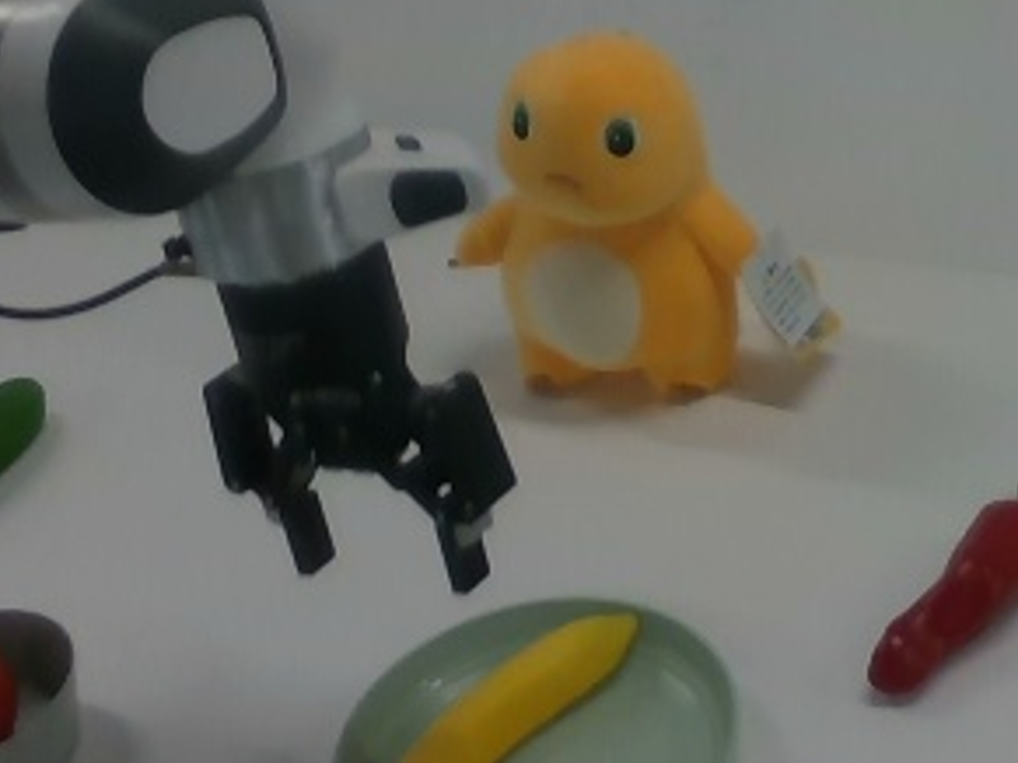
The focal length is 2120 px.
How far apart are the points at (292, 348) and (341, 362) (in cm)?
2.1
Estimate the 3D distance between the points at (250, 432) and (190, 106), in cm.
23.8
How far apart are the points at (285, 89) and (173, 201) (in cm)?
7.8
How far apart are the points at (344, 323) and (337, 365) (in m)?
0.019
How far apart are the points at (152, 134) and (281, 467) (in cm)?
23.3
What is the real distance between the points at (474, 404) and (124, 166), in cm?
20.6
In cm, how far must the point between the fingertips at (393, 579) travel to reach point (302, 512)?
5.4
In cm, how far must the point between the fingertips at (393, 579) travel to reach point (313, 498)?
5.6
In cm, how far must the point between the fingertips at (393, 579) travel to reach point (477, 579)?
5.7
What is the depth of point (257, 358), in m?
0.907
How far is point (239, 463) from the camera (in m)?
0.983
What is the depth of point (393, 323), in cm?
92.1
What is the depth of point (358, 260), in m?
0.914
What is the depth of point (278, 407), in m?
0.954
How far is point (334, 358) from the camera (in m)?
0.901
